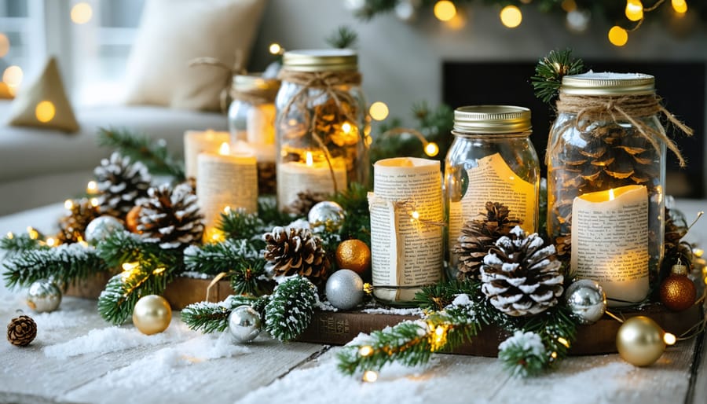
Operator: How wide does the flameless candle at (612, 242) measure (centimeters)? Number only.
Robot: 6.7
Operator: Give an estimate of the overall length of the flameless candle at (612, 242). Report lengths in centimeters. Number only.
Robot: 10.4
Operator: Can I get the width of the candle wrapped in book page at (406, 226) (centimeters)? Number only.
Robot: 6.6
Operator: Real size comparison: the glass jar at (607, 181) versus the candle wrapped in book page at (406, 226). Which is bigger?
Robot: glass jar
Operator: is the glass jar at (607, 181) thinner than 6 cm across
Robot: no
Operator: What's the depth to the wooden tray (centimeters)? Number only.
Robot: 116.9
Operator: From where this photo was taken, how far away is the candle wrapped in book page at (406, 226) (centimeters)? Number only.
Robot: 117.8
